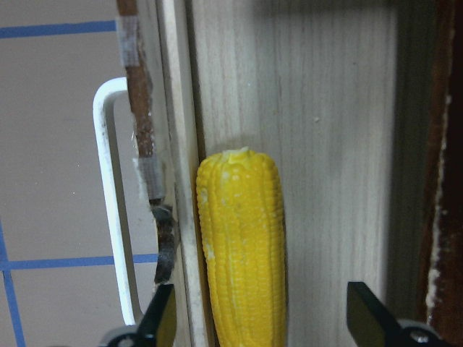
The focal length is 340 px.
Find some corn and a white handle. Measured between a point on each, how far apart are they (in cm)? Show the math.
Corn: at (239, 189), depth ~ 18.8 cm
White handle: at (106, 94), depth ~ 20.1 cm
Offset across the image ~ 9.7 cm
Depth offset = 20.1 - 18.8 = 1.3 cm
Total distance = sqrt(offset across the image**2 + depth offset**2) = sqrt(9.7**2 + 1.3**2) = 9.8 cm
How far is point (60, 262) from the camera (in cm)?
38.1
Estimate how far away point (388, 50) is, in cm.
21.5
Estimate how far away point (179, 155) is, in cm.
18.7
